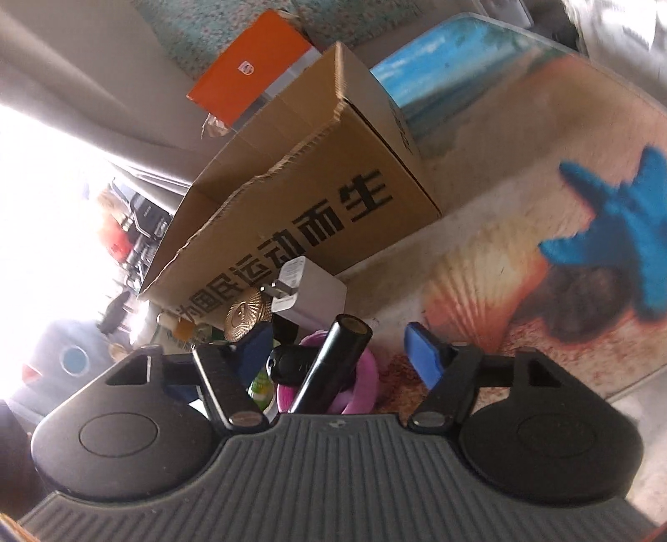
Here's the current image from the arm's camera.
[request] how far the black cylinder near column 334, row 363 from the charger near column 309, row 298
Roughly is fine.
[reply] Roughly 8 centimetres
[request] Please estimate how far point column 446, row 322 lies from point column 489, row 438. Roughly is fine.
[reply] Roughly 14 centimetres
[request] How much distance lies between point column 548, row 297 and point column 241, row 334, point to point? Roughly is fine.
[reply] Roughly 23 centimetres
